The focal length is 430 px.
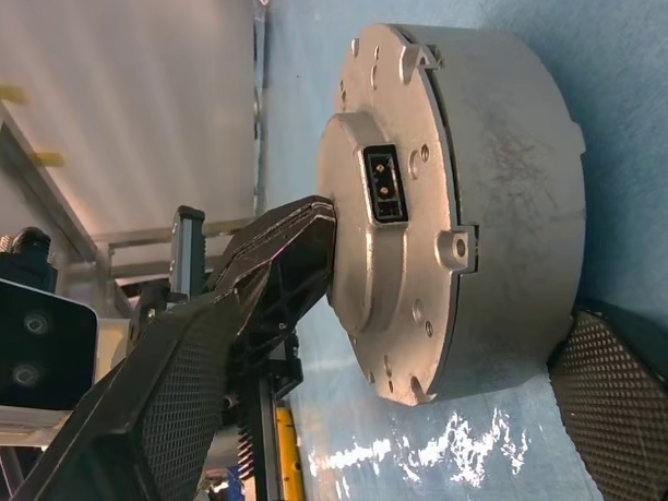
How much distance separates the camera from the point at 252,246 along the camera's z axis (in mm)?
113

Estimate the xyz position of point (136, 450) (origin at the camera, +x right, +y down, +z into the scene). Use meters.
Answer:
(-0.026, 0.027, 0.056)

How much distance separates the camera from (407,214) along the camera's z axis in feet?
0.27

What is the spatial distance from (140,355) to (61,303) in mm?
99

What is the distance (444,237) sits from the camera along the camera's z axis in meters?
0.07

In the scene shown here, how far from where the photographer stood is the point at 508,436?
11.6 cm

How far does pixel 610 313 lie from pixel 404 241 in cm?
3.8

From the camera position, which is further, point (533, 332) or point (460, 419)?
point (460, 419)

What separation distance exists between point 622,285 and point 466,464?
0.09 m

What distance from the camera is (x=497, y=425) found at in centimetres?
12.1

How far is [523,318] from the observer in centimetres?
7.4

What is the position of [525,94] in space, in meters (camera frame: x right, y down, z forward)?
(0.035, -0.028, 0.077)

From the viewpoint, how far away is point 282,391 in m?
0.15

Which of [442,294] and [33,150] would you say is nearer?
[442,294]

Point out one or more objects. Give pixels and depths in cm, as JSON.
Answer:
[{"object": "motor housing", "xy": [513, 155], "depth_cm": 7.3}]

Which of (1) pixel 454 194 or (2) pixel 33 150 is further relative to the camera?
(2) pixel 33 150

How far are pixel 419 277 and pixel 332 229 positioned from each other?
0.03 meters

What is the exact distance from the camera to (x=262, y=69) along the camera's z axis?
69.5 cm
